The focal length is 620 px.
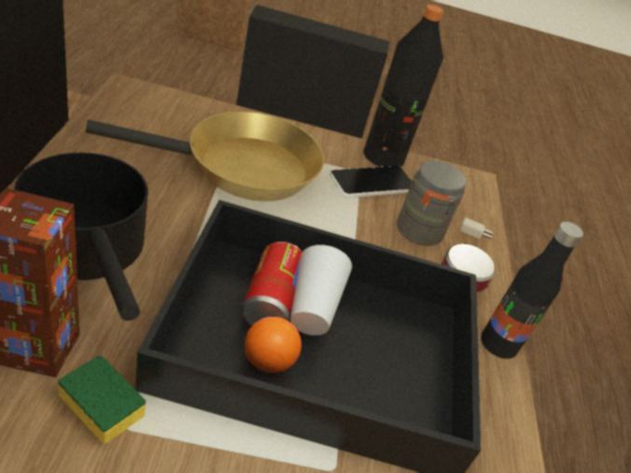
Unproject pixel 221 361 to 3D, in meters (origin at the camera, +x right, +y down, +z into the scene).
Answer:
(-0.121, 0.160, 0.794)

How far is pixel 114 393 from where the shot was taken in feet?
2.287

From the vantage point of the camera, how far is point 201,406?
0.735 metres

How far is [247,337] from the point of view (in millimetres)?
774

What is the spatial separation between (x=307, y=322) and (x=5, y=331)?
13.79 inches

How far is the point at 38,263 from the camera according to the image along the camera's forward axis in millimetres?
613

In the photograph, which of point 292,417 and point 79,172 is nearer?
point 292,417

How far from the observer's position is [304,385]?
31.25 inches

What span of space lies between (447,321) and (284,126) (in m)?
0.499

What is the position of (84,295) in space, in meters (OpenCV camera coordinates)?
(-0.308, 0.079, 0.834)

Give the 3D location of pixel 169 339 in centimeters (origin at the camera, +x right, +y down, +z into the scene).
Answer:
(-18.8, 13.3, 80.3)

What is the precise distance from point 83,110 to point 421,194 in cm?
64.2

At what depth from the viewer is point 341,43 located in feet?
6.846

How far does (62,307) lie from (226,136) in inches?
22.10

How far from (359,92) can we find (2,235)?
1734 mm

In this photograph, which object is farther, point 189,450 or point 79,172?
point 79,172

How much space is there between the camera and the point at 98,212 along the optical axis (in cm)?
95.2

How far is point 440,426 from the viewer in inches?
31.11

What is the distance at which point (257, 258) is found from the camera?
3.118ft

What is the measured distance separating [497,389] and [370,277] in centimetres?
24.5
